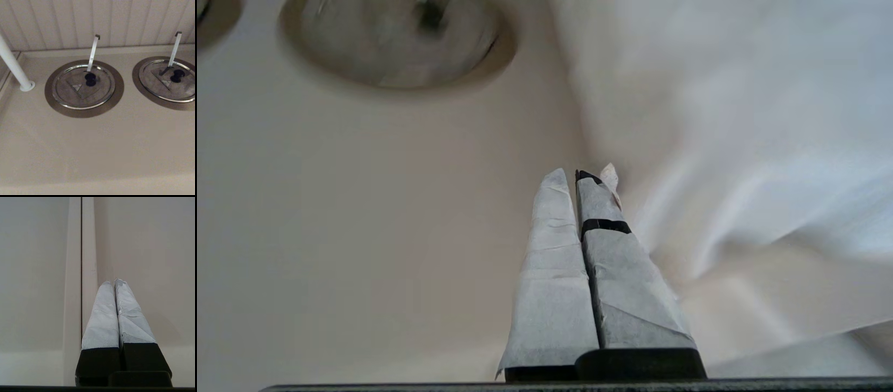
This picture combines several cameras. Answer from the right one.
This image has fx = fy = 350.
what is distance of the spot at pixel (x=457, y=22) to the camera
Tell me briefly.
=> Roughly 49.5 centimetres.
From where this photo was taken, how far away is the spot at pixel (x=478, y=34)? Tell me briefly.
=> Around 49.8 centimetres.
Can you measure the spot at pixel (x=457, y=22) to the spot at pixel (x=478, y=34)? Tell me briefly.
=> About 3.3 centimetres apart.
